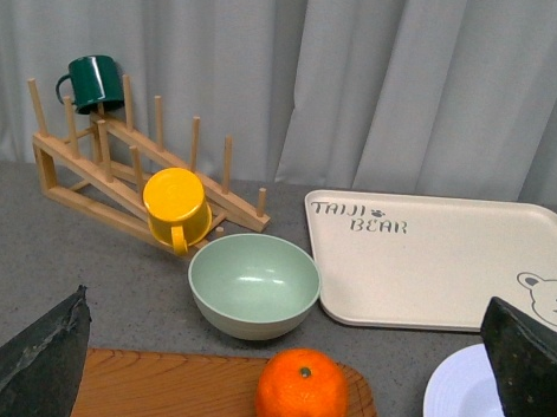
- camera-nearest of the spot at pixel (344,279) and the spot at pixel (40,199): spot at pixel (344,279)
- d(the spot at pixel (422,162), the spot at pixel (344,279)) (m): 0.277
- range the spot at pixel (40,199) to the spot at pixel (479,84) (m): 0.651
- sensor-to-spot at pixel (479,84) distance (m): 0.691
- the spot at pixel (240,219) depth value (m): 0.650
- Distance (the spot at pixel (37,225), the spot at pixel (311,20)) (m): 0.457
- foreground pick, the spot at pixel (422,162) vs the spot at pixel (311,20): spot at pixel (311,20)
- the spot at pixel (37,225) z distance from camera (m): 0.613
